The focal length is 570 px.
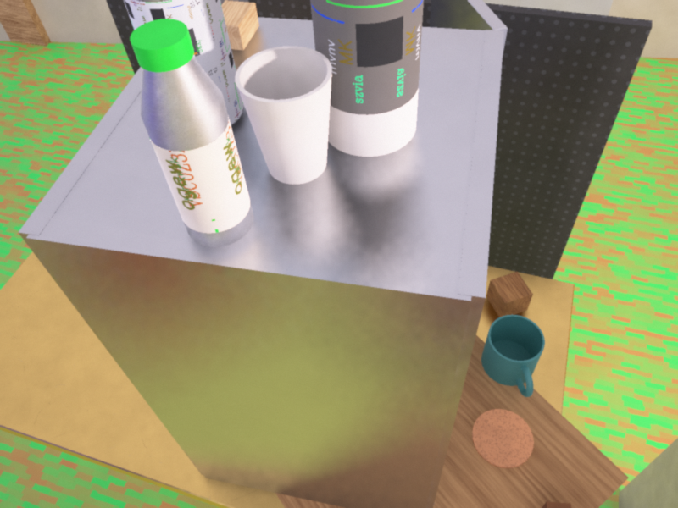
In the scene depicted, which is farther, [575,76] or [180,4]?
[575,76]

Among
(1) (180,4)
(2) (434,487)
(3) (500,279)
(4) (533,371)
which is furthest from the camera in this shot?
(3) (500,279)

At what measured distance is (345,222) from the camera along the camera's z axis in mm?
403

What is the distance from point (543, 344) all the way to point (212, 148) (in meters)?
0.670

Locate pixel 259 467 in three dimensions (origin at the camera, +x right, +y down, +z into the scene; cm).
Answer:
(-10.2, 27.5, 73.3)

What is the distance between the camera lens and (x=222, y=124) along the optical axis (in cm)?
33.3

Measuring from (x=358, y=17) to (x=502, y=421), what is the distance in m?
0.680

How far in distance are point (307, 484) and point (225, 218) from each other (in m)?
0.494

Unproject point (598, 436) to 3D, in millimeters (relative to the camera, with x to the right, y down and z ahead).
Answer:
(789, 555, 1732)

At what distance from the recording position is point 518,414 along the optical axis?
86.4 cm

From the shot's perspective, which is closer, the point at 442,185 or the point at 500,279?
the point at 442,185

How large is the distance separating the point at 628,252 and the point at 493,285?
1.467m

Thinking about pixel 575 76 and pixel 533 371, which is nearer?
pixel 533 371

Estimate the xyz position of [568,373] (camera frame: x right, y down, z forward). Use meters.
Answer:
(0.750, 0.392, 1.866)

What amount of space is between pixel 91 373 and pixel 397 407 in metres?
0.648

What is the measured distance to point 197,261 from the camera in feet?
1.274

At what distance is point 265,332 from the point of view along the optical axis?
44.5 cm

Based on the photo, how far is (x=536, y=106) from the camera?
1.058 metres

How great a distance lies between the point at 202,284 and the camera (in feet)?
1.341

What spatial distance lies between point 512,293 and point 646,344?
4.103ft

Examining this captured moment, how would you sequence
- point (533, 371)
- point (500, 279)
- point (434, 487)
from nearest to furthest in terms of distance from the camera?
point (434, 487)
point (533, 371)
point (500, 279)

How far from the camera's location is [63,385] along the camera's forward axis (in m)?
0.939

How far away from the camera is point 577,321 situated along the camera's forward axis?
1987mm
